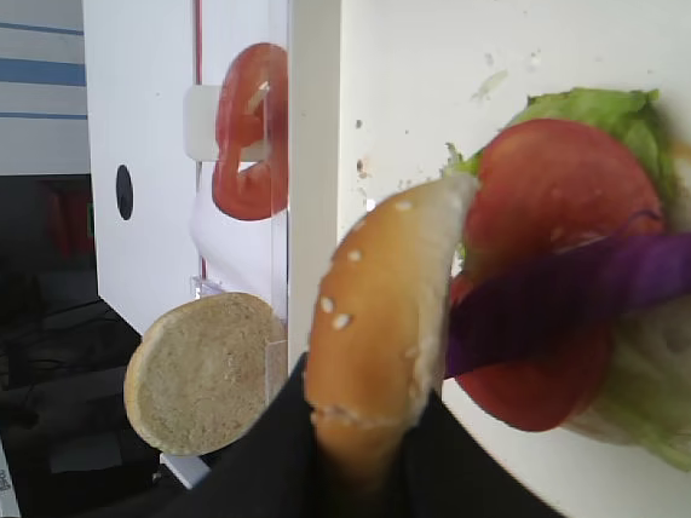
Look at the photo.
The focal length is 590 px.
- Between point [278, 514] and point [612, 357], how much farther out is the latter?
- 9.0 centimetres
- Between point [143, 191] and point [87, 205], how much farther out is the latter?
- 93.5 centimetres
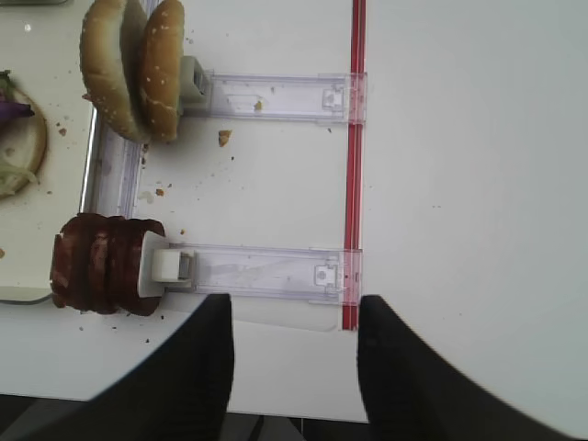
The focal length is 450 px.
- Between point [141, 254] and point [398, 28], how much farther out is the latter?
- 8.3 centimetres
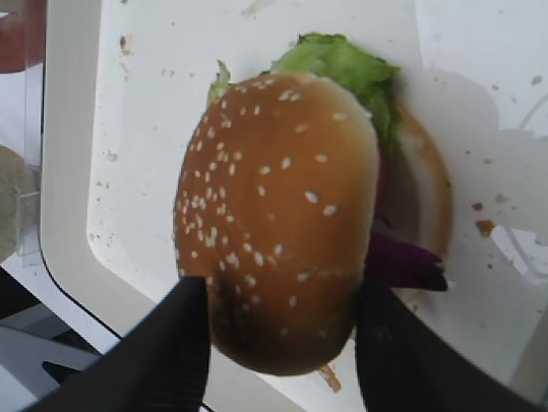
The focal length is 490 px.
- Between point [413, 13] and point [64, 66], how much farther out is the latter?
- 9.0 centimetres
